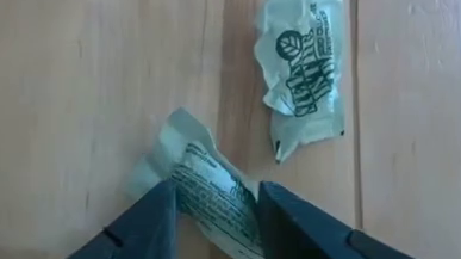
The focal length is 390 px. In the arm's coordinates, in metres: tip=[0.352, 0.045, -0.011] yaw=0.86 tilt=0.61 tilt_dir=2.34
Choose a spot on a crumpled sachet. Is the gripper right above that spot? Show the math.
Crumpled sachet: pixel (210, 192)
Going straight down, the gripper lands at: (225, 202)
Gap right in the picture: about -0.005 m
Gap up in the picture: about 0.002 m
Picture right, in the arm's axes = (cos(yaw), sin(yaw)) = (cos(0.86), sin(0.86)) = (0.652, 0.758)
Picture up, in the arm's axes = (-sin(yaw), cos(yaw)) = (-0.758, 0.652)
Move = gap right * picture right + gap up * picture up = -0.005 * (0.652, 0.758) + 0.002 * (-0.758, 0.652) = (-0.005, -0.002) m
New position = tip + move = (0.352, 0.045) + (-0.005, -0.002) = (0.347, 0.043) m
Distance to move = sqrt((-0.005)^2 + (-0.002)^2) = 0.005 m
Lined up (within 0.02 m)? 0.005 < 0.02, so yes
